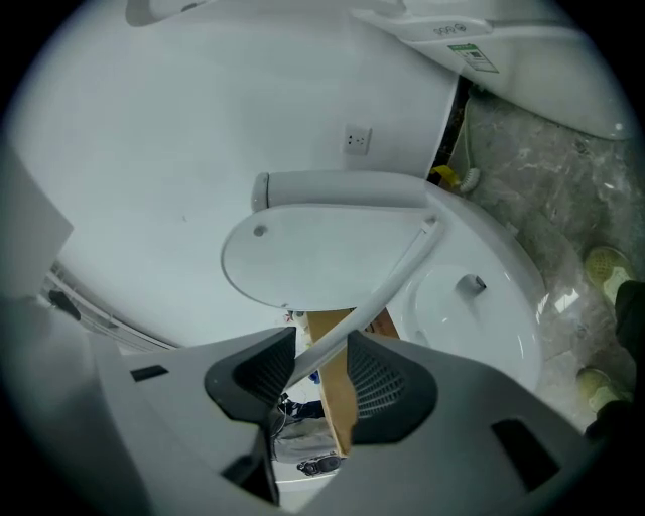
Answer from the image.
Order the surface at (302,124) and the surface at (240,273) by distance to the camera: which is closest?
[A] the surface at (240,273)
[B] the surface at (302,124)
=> [A] the surface at (240,273)
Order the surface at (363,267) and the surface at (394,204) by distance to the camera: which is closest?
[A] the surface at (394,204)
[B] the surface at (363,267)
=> [A] the surface at (394,204)
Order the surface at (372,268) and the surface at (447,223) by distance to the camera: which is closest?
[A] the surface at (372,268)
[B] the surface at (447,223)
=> [B] the surface at (447,223)
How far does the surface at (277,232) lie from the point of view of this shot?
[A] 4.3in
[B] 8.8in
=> [B] 8.8in
